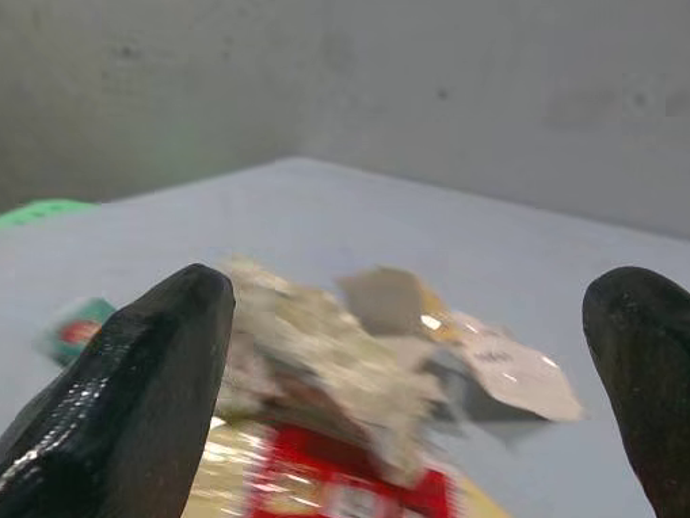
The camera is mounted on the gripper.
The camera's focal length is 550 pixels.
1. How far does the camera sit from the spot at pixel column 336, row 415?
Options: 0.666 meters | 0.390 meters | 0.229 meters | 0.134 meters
0.229 meters
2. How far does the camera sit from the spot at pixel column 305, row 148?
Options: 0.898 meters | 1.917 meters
0.898 meters
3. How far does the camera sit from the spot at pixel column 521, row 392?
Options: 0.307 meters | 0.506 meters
0.307 meters
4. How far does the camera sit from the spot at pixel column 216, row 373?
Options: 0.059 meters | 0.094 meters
0.094 meters
